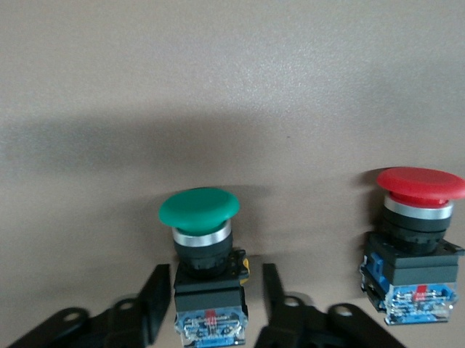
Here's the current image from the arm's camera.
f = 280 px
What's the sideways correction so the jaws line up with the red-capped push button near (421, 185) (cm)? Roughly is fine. 10 cm to the right
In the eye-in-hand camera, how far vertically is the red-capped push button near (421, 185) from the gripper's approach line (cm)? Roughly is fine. 6 cm up
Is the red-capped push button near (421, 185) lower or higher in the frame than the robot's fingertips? higher
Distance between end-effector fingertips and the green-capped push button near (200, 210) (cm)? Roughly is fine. approx. 6 cm
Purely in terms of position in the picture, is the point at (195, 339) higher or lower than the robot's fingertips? lower
